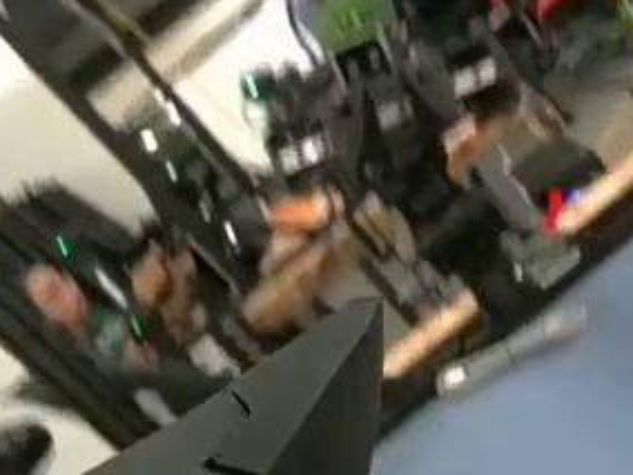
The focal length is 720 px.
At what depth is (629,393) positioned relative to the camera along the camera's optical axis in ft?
1.413

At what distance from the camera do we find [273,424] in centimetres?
7.0

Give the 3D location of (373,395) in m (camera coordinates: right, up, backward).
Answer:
(0.008, -0.021, -0.098)

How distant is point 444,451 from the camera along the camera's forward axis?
20.96 inches

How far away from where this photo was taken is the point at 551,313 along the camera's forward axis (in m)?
0.567

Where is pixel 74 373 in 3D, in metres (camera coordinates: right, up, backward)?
(-0.213, -0.123, -0.720)

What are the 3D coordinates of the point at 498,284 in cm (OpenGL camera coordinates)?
(16.9, -4.4, -66.0)

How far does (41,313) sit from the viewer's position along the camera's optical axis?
28.18 inches

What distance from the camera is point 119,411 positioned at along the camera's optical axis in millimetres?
731

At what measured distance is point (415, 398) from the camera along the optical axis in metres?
0.619

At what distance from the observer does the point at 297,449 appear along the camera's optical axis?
6.8 centimetres

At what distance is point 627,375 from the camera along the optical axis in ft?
1.460
